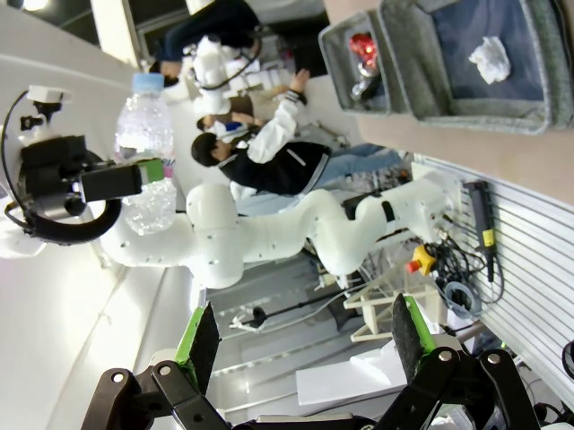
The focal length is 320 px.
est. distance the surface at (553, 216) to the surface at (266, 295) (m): 4.32
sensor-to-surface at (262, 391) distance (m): 3.10
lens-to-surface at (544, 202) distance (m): 0.49
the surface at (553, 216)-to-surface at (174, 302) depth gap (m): 3.48
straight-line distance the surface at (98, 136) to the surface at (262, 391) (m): 3.28
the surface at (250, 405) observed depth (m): 2.93
